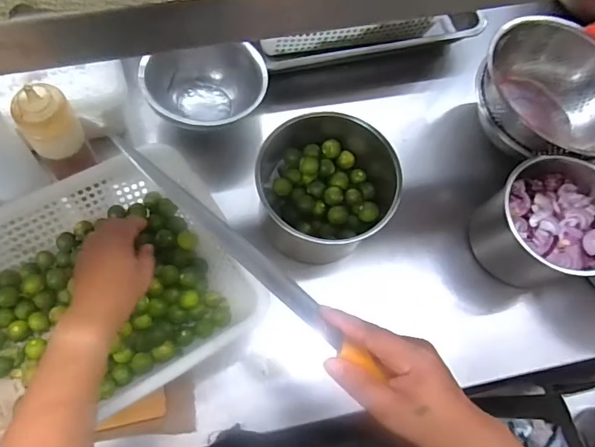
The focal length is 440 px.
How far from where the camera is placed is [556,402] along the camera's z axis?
2.199 feet

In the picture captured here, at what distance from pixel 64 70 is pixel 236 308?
1.495 ft

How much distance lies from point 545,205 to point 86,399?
1.943ft

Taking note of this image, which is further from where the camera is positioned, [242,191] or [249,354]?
[242,191]

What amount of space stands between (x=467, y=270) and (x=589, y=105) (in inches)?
12.10

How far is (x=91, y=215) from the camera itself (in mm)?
553

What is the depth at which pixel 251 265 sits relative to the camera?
34.4 cm

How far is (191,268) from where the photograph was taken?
1.827 ft

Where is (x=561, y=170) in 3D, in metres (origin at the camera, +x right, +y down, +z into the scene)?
(0.344, -0.067, 0.647)

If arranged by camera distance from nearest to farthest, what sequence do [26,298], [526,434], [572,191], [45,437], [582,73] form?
[45,437]
[26,298]
[572,191]
[582,73]
[526,434]

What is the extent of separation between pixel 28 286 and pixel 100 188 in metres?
0.149

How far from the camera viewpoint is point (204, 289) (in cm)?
56.0

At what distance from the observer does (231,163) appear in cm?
76.0

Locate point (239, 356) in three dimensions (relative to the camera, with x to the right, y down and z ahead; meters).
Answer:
(-0.079, 0.173, 0.558)

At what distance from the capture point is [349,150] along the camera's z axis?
2.102 ft

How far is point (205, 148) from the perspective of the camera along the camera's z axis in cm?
74.1

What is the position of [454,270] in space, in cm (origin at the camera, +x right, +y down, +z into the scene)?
(21.9, 7.0, 67.0)

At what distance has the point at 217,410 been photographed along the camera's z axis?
540mm

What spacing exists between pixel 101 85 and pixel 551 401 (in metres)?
0.830

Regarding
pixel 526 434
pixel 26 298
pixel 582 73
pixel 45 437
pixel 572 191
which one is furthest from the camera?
pixel 526 434

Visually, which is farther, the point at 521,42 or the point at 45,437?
the point at 521,42

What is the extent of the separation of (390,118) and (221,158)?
0.279 m

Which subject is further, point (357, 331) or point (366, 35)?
point (366, 35)
